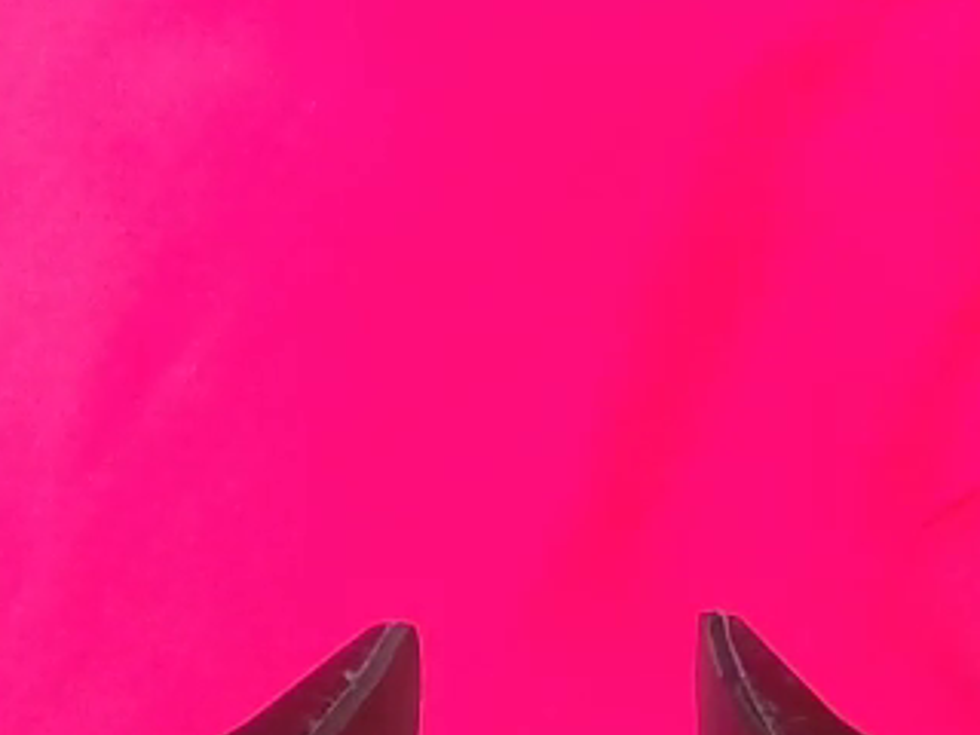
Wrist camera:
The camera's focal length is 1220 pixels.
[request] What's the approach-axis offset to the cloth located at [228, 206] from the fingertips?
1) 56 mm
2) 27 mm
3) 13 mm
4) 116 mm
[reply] 4)
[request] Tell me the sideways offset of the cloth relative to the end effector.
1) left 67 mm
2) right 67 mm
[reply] 1)
